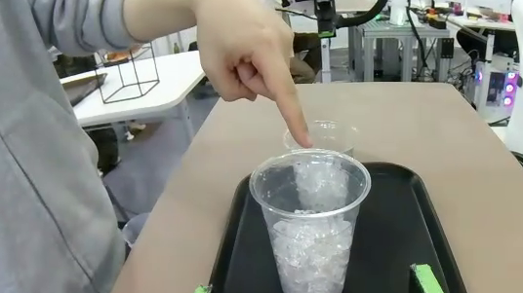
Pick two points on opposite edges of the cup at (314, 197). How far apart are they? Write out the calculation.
Physical size ~ 12.9 cm
Endpoints: (299, 150), (343, 285)
Size in the image = sqrt((343 - 299)**2 + (285 - 150)**2) = 142 px
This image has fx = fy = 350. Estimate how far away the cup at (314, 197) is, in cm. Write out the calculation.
Depth = focal length * physical size / size in the image = 350 * 12.9 / 142 = 31.8 cm
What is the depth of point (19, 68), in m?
0.283
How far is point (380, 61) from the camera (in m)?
2.633
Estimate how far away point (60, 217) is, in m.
0.330
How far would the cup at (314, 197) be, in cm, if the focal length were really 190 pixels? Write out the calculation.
Depth = focal length * physical size / size in the image = 190 * 12.9 / 142 = 17.3 cm
